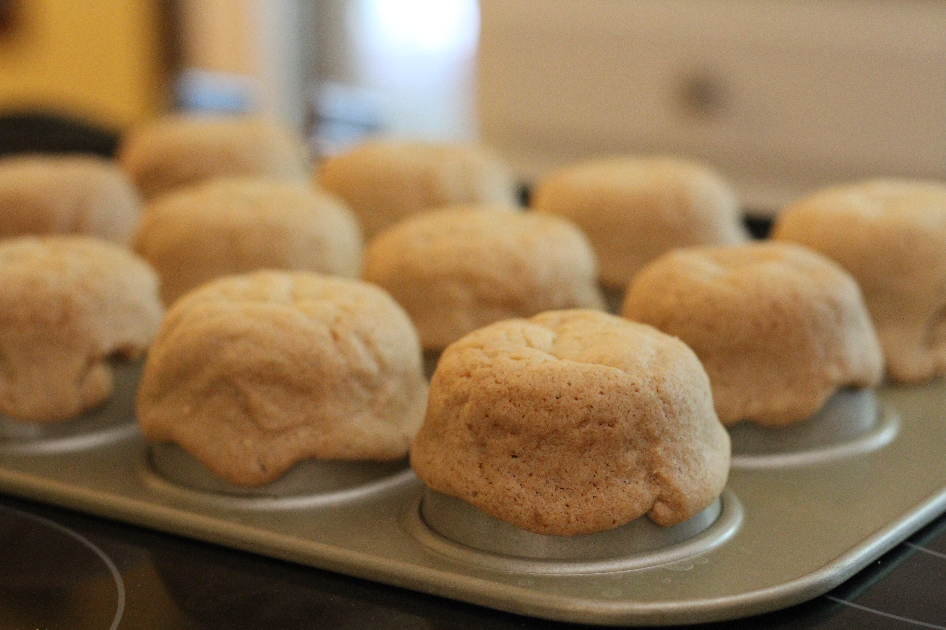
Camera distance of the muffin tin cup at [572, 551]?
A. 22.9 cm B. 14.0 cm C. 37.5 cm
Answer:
C
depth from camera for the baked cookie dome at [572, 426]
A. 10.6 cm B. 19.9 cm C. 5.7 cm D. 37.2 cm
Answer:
D
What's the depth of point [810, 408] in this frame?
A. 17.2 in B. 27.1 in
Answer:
A
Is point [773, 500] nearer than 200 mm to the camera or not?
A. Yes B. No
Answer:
B
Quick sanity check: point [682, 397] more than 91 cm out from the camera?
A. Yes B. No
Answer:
B
